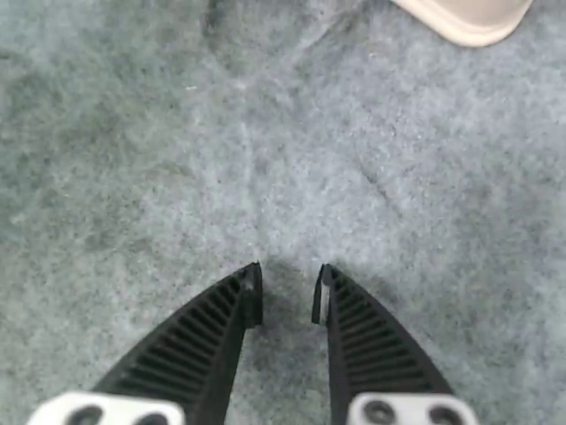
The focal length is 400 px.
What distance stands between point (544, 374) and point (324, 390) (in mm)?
73

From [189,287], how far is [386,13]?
0.112m

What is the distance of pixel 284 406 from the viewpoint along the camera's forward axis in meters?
0.125

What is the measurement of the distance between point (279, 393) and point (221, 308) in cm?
4.2

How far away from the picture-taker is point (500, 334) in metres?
0.131

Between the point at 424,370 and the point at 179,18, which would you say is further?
the point at 179,18

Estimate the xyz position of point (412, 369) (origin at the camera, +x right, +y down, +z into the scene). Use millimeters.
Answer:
(26, 33, 85)

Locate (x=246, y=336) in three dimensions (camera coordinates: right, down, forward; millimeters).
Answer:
(-14, 39, 125)

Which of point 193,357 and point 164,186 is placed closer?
point 193,357

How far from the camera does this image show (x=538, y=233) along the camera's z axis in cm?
13.6

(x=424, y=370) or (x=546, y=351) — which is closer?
(x=424, y=370)

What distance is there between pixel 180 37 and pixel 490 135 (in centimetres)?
10.8

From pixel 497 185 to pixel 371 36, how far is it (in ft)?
0.216

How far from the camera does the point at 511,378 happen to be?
0.427 ft

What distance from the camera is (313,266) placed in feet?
0.421

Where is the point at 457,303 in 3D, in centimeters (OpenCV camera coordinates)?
(5.4, 3.0, 13.1)

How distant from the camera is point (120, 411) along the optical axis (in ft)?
0.225

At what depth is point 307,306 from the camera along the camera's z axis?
0.418 ft

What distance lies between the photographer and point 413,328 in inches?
5.10

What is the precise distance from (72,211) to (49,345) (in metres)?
0.041

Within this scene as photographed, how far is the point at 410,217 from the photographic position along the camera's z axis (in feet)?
0.434
